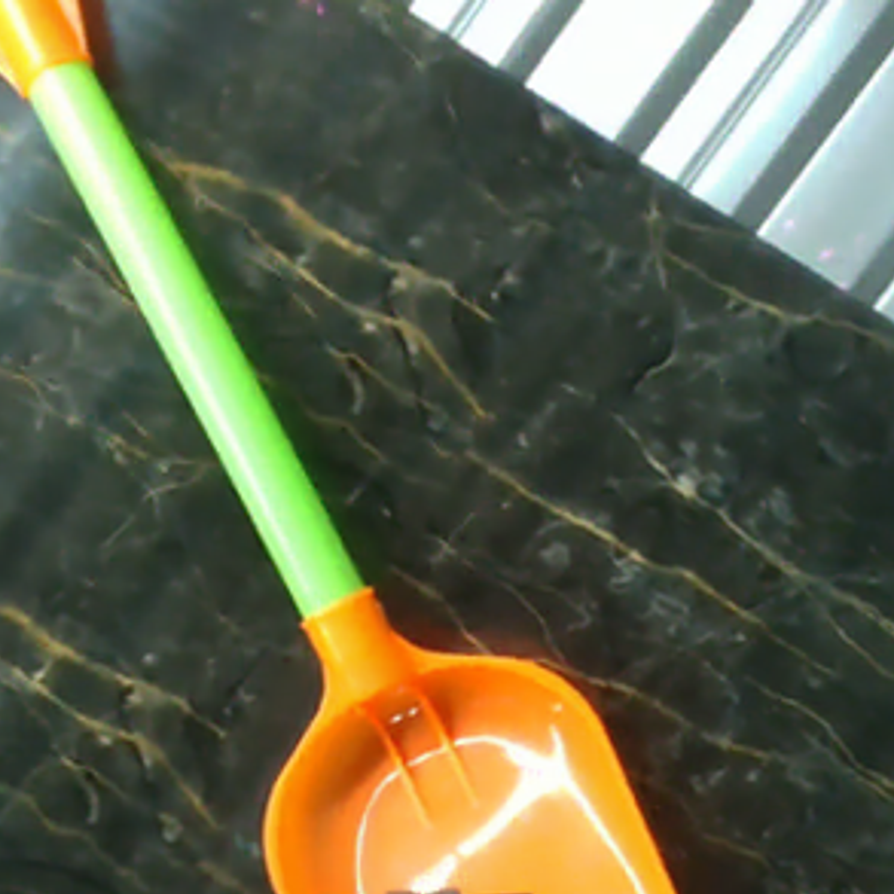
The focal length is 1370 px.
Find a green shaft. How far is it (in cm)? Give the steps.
Position in the image: (68, 102)
Opposite edges: (53, 68), (334, 603)
Size in the image = sqrt((334 - 53)^2 + (603 - 68)^2) = 604 px
Real size ≈ 16.9 cm
Depth = focal length * real size / size in the image = 1370 * 16.9 / 604 = 38.3 cm
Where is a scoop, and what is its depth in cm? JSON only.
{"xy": [450, 782], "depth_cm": 40.8}
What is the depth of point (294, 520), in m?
0.384
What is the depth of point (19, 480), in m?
0.414
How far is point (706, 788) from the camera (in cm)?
40.8
